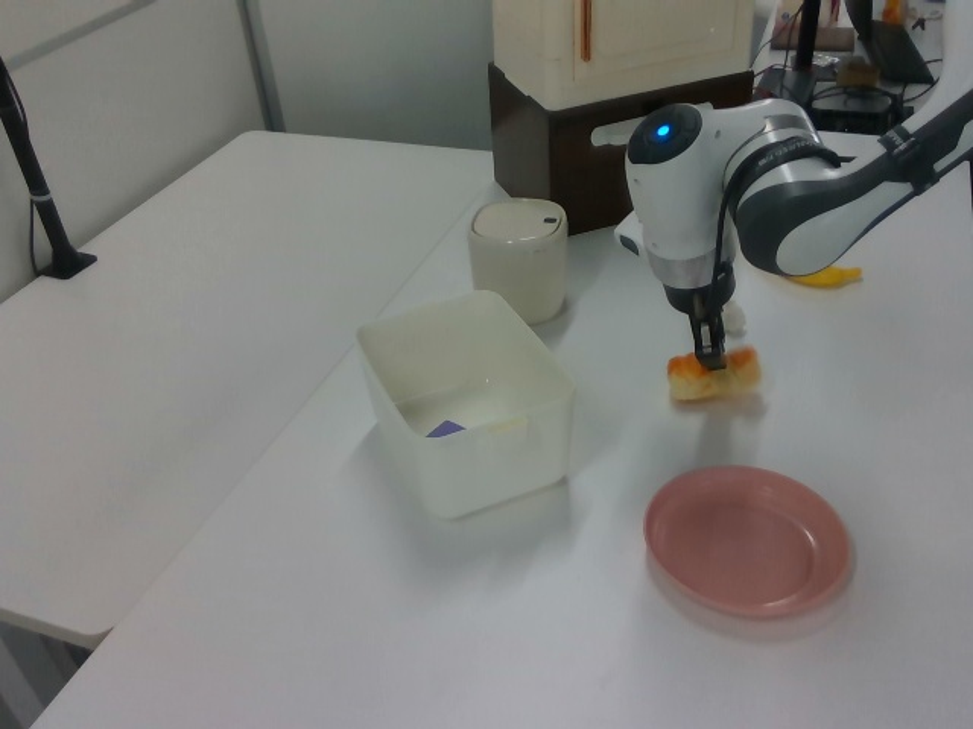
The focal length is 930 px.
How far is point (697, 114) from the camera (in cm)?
82.5
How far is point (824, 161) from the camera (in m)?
0.810
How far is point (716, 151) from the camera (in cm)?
83.4
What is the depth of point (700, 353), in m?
1.001
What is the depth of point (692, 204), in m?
0.851
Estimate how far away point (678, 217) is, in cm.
86.2
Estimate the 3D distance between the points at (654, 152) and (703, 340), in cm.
25.7
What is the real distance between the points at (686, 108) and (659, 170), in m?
0.064
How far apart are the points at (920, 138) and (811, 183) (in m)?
0.088
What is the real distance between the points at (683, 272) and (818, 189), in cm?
17.9
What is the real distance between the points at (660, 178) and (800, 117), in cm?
14.4
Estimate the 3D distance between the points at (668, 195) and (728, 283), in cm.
17.2
